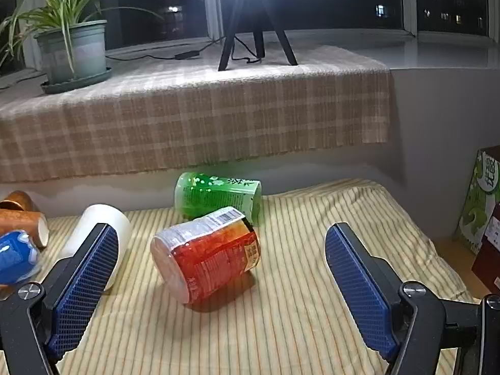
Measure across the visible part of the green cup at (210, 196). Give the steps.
Actual size ≈ 12.2 cm
Opposite edges: (174, 196), (261, 198)
Size in the image = √((261 - 174)² + (198 - 196)²) = 87 px
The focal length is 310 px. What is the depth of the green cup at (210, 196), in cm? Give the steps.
Distance = focal length × actual size / size in the image = 310 × 12.2 / 87 = 43.5 cm
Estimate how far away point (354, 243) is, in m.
0.098
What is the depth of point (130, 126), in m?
0.458
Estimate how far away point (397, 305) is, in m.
0.067
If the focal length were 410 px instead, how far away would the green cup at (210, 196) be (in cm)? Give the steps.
Distance = focal length × actual size / size in the image = 410 × 12.2 / 87 = 57.5 cm
